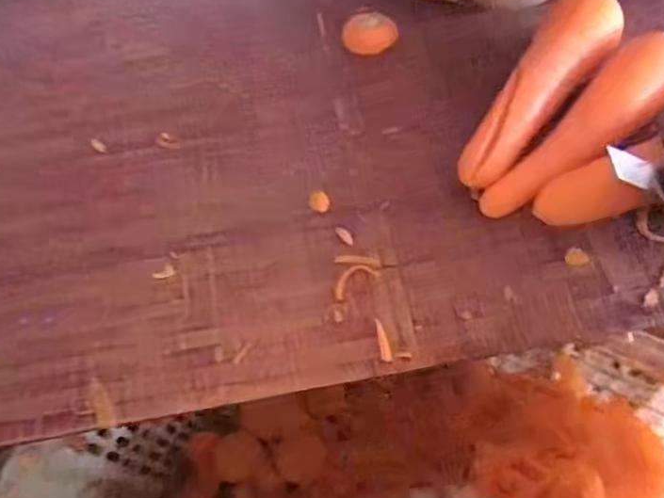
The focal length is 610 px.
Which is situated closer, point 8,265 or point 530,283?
point 530,283

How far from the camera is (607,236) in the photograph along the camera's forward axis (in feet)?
1.437

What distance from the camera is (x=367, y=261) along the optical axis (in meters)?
0.456

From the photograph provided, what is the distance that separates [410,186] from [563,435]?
0.290 metres

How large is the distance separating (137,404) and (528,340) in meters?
0.272

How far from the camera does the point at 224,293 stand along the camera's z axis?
1.495 feet

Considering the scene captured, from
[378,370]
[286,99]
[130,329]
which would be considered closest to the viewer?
[378,370]

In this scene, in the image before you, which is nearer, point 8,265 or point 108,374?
point 108,374

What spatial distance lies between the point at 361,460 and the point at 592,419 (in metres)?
0.247

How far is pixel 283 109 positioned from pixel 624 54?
0.285 m

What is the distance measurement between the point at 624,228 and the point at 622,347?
0.105 meters

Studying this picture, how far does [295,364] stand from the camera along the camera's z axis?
42.3 cm

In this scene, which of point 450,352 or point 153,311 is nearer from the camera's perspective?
point 450,352

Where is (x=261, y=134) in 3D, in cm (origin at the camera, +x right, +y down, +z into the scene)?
(-6.0, -9.8, 52.9)

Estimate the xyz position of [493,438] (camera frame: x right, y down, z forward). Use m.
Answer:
(0.158, 0.185, 0.581)

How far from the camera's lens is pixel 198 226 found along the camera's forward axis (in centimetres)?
48.9

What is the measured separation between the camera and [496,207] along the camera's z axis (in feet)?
1.480

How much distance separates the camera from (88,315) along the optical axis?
18.41 inches

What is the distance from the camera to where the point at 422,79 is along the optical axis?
54.3cm

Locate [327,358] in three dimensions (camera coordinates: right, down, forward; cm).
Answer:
(-0.3, 7.6, 42.1)

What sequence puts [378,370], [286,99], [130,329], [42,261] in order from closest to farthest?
[378,370], [130,329], [42,261], [286,99]

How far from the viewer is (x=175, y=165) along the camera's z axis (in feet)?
1.712

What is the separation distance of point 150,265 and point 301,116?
0.600 feet
